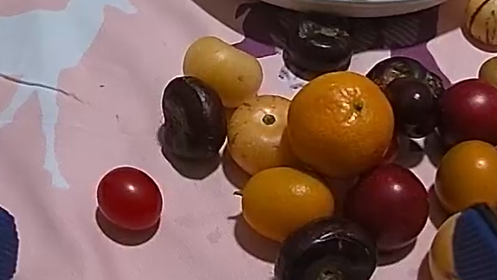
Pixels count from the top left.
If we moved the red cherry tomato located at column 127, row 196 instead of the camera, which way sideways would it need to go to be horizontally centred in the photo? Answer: Right.
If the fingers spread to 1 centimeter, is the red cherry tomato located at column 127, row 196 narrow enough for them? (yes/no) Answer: No.
